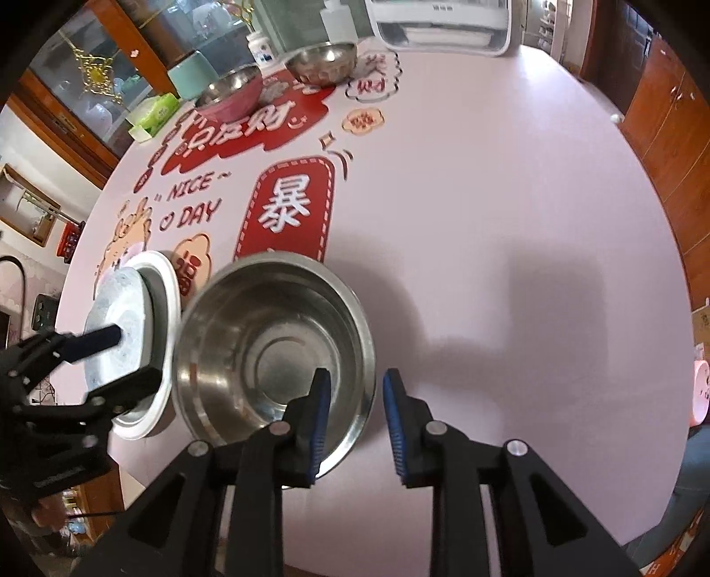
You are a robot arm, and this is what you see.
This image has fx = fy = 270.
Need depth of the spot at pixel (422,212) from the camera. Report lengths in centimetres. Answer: 21.7 cm
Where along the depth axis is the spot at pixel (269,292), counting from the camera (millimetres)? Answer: 185 mm
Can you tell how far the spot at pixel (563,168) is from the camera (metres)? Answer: 0.203 m
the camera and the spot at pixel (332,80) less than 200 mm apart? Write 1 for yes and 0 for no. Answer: 0
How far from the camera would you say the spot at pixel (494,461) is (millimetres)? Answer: 62 mm
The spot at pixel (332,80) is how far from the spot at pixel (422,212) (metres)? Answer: 0.279 m
